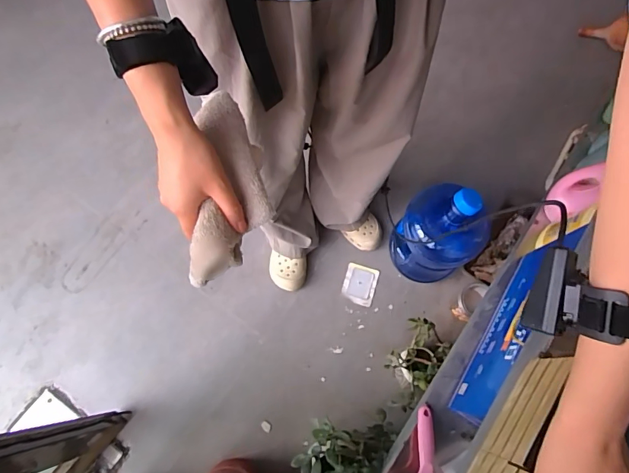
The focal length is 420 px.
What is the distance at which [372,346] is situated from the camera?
1.128m

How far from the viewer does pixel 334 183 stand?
973 millimetres

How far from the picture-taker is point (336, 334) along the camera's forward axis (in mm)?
1130

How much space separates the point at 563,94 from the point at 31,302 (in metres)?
1.794

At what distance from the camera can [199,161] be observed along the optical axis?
0.380m

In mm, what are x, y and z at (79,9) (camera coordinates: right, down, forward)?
(-788, -762, 1393)

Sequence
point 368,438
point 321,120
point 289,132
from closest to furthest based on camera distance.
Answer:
point 289,132
point 321,120
point 368,438

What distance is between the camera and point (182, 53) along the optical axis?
38.4 cm

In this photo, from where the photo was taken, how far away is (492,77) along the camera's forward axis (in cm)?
145.0

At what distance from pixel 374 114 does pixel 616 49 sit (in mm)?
1160

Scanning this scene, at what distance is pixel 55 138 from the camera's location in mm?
1306

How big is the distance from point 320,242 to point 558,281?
891 mm

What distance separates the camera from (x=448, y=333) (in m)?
1.154

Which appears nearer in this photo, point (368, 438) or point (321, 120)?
point (321, 120)

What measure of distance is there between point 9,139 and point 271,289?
961 mm

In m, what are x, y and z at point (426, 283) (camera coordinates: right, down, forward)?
(0.319, 0.133, 1.183)

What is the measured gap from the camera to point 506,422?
46.8cm

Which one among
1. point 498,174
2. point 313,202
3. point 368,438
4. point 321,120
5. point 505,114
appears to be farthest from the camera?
point 505,114

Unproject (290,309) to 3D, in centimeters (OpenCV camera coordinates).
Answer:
(-6.5, 19.8, 113.0)

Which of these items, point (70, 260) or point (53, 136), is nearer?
point (70, 260)

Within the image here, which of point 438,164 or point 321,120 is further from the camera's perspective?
point 438,164

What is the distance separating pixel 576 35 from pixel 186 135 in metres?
1.645

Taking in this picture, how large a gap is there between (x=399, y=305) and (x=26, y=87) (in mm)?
1384
